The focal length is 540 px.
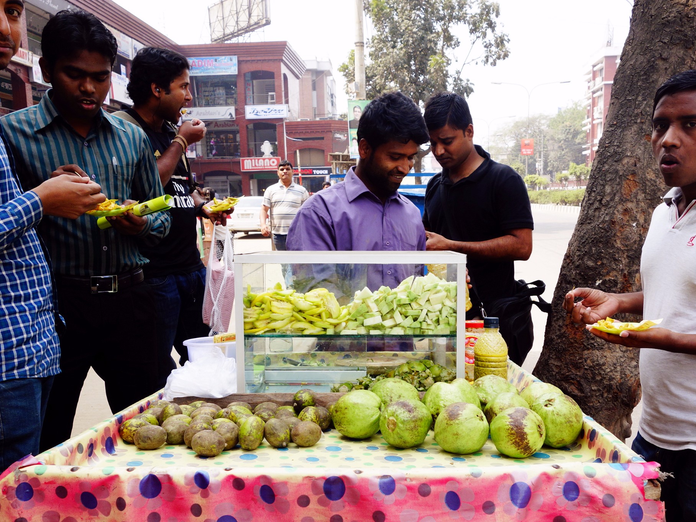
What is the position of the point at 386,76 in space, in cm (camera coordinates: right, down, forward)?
(133, -632, 1857)

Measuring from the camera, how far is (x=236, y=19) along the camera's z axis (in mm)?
40533

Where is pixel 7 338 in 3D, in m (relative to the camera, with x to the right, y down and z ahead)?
(-1.00, 0.23, 1.63)

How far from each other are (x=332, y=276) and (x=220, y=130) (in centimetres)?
3673

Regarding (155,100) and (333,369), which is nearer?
(333,369)

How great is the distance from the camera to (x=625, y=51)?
3.36 metres

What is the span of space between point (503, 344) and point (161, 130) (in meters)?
2.38

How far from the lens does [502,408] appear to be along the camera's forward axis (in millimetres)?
1696

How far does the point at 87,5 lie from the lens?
20911 millimetres

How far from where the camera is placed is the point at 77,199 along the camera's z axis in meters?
1.77

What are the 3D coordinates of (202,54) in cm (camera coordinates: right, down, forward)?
(-921, -1307, 3459)

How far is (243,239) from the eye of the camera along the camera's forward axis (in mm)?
19459

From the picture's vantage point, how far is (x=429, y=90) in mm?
18562

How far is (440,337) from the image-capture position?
2.06 m

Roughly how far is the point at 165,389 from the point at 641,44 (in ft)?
10.6

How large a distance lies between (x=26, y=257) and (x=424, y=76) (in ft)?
60.0

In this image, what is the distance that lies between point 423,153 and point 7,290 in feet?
50.5

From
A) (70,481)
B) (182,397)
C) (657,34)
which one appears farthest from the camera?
(657,34)

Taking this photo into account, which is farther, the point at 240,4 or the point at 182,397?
the point at 240,4

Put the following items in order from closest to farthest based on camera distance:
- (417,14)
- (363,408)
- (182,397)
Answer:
(363,408) → (182,397) → (417,14)

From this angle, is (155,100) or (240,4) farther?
(240,4)

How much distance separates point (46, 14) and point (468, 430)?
73.6 ft

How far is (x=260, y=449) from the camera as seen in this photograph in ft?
5.52
